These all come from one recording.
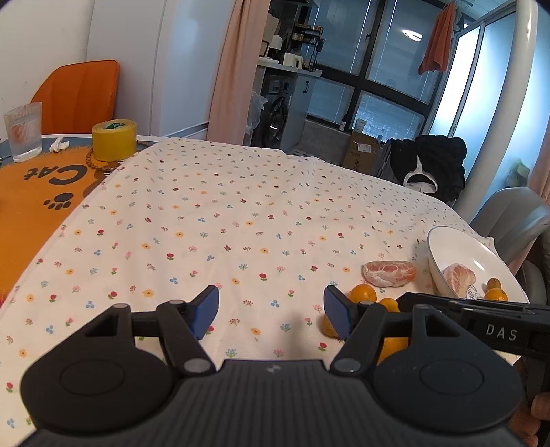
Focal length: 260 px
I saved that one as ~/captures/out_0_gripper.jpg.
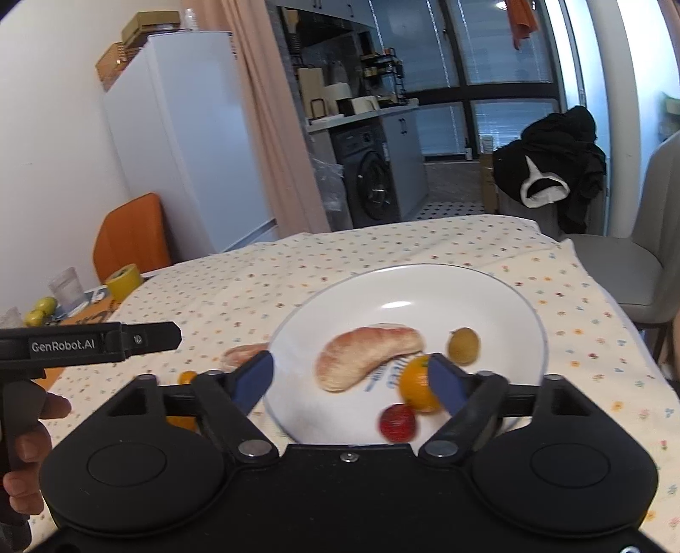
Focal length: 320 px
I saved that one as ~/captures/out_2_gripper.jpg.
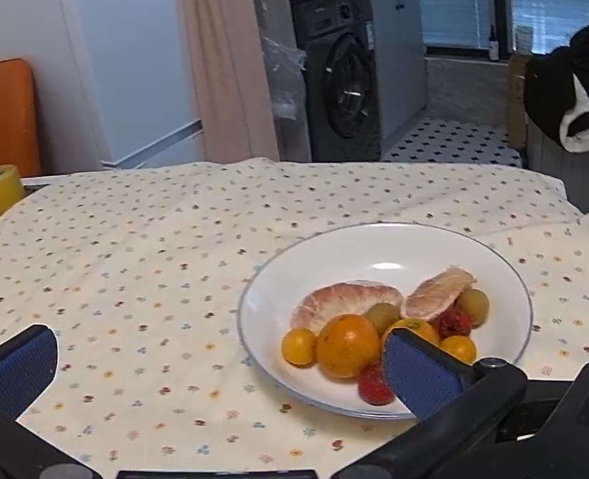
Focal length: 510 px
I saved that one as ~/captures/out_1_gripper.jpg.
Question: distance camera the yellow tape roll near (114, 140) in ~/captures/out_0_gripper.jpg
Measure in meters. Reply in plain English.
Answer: It's roughly 0.326 m from the lens.

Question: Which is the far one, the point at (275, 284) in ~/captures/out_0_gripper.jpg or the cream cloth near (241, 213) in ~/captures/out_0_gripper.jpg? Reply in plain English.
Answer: The cream cloth near (241, 213) in ~/captures/out_0_gripper.jpg is further.

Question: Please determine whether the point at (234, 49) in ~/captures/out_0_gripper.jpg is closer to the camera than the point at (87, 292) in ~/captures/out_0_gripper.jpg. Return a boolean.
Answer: false

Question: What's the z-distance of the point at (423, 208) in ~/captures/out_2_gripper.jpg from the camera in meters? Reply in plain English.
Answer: It's 2.597 m away.

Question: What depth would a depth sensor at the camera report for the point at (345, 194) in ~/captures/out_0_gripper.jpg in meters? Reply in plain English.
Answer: Maybe 0.396 m.

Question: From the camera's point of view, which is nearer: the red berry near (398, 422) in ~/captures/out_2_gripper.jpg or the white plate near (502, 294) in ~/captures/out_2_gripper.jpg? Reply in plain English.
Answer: The red berry is closer.

